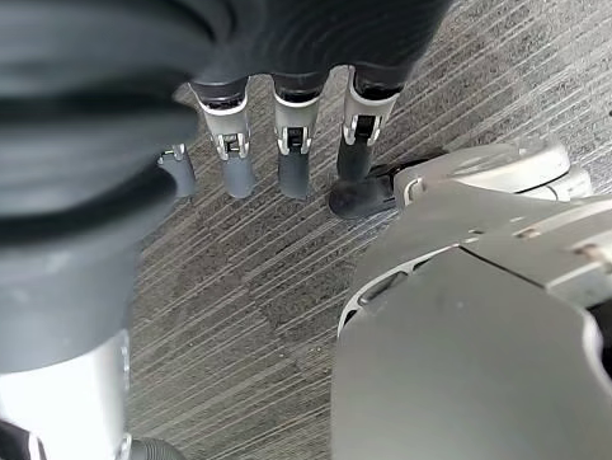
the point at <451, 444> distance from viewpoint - 0.096 m.
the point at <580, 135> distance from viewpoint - 0.578 m.
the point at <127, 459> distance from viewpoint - 0.090 m.
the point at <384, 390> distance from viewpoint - 0.121 m.
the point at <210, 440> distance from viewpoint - 0.751 m.
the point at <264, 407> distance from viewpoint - 0.710 m.
